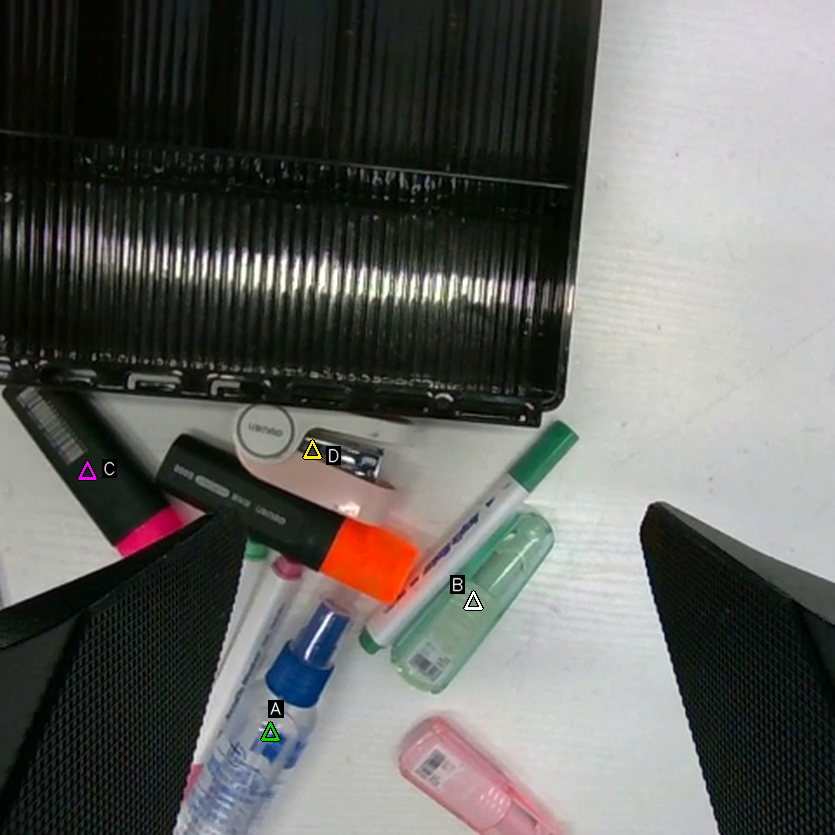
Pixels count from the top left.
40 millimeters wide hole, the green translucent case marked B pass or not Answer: Yes
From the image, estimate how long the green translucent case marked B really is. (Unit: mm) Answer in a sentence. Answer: I'd guess 85 millimeters.
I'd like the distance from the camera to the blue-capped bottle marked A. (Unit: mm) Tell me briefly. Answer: Roughly 262 millimeters.
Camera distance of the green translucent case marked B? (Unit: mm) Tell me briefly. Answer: 274 millimeters.
